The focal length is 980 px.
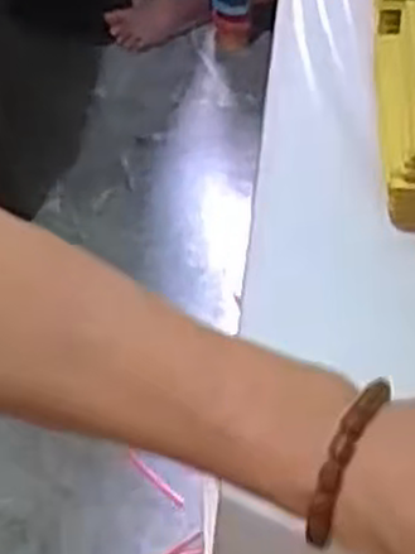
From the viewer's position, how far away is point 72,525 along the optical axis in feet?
4.689

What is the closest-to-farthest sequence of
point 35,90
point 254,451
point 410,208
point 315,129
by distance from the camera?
point 254,451 < point 410,208 < point 315,129 < point 35,90

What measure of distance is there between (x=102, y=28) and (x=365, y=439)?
1.904 metres

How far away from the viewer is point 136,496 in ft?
4.753

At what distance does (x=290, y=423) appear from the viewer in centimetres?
32.2

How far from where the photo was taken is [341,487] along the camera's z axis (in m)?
0.312

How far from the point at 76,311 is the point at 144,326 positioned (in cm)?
2.3

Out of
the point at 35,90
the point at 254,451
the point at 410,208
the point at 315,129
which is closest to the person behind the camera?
the point at 254,451

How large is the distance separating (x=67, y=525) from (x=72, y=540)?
0.088 ft

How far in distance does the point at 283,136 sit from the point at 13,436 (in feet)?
3.262

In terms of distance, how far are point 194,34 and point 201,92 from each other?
0.472 feet

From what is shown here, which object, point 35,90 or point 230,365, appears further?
point 35,90

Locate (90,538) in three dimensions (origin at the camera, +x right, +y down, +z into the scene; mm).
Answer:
(-169, 377, 1409)

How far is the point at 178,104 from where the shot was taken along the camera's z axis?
195.8 cm

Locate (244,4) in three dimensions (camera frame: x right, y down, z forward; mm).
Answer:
(74, -540, 1997)

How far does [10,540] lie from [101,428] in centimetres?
112.3

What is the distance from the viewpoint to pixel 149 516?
1.425 metres

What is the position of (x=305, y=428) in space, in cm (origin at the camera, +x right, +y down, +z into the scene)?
(3.2, 5.0, 32.0)

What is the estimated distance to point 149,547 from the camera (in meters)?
1.388

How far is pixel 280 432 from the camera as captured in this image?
32.1 centimetres

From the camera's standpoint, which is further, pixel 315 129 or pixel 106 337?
pixel 315 129

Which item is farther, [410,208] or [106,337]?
[410,208]

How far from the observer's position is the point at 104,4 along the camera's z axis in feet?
6.788
